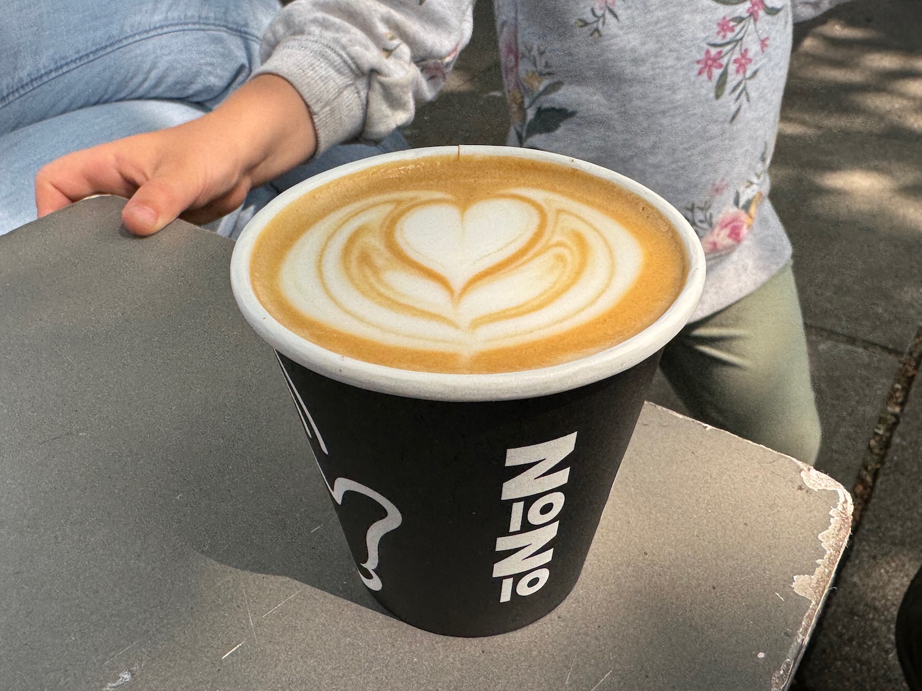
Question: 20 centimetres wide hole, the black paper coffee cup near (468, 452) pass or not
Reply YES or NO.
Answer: YES

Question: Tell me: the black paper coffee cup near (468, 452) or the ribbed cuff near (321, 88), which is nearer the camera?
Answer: The black paper coffee cup

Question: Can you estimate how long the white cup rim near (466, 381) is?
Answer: 8.1 centimetres

